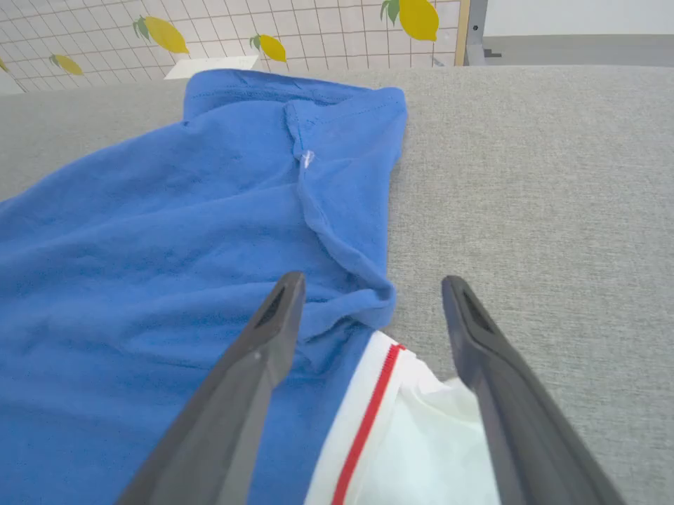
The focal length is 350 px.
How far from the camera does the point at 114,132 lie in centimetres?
30.9

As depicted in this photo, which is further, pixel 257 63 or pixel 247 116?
pixel 257 63

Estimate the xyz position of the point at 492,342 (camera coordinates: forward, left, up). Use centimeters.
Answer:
(7.8, -3.6, -2.1)

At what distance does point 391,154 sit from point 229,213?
0.101 meters

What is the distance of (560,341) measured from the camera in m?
0.150

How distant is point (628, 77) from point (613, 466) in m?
0.301

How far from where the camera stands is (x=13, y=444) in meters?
0.160

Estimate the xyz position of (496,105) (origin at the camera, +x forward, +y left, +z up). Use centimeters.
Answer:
(25.8, -12.3, 11.3)

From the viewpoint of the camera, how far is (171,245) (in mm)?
196

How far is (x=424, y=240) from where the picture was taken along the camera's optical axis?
191mm

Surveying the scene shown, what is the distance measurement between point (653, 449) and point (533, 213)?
0.397 ft

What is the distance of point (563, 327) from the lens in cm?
15.3

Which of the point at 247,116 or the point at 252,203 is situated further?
the point at 247,116

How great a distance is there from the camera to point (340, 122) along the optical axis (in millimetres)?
239

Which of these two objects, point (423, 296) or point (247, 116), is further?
point (247, 116)

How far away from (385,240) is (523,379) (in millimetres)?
119

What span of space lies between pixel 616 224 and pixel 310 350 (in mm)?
176

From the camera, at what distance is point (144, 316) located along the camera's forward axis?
17.3 centimetres

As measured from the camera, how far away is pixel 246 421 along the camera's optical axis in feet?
0.222

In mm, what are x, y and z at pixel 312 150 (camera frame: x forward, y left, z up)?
(223, 15, 65)

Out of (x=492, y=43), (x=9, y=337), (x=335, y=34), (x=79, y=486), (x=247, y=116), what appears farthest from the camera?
(x=492, y=43)

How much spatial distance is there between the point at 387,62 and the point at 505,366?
840mm

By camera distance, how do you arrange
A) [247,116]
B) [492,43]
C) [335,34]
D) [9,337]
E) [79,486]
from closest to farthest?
[79,486], [9,337], [247,116], [335,34], [492,43]
